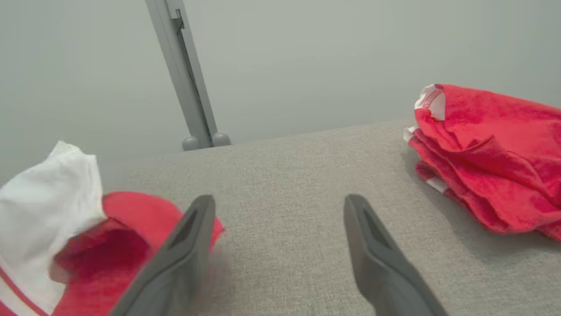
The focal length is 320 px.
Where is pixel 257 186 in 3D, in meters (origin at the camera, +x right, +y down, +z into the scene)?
(-0.023, 0.029, 0.319)

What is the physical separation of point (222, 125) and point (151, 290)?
0.696 m

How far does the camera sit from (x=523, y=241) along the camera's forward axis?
0.740 ft

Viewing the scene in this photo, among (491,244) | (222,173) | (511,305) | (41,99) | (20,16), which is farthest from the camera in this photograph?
(41,99)

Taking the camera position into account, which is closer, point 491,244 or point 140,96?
point 491,244

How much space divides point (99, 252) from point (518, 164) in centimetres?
28.9

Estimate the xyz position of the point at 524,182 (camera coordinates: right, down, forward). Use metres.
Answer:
(0.164, 0.016, 0.216)

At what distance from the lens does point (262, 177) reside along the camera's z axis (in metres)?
0.336

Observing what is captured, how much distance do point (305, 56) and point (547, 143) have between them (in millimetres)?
496

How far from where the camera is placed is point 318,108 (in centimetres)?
73.6

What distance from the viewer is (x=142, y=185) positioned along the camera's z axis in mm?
353

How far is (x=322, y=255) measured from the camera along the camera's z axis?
0.232 m

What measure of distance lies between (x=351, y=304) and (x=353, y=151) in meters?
0.199

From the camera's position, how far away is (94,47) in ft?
2.107

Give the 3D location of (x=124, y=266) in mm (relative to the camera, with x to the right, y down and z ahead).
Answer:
(-107, 74, 213)

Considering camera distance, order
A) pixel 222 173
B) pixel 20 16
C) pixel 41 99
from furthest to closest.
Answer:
pixel 41 99
pixel 20 16
pixel 222 173

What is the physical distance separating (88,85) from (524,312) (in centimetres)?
78.2

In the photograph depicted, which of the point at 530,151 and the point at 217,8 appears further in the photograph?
the point at 217,8

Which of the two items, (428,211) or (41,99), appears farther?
(41,99)

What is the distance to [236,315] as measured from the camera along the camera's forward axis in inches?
7.80

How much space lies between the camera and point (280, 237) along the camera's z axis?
0.252m

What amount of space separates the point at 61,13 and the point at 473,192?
0.735 metres

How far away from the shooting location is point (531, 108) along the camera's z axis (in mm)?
288
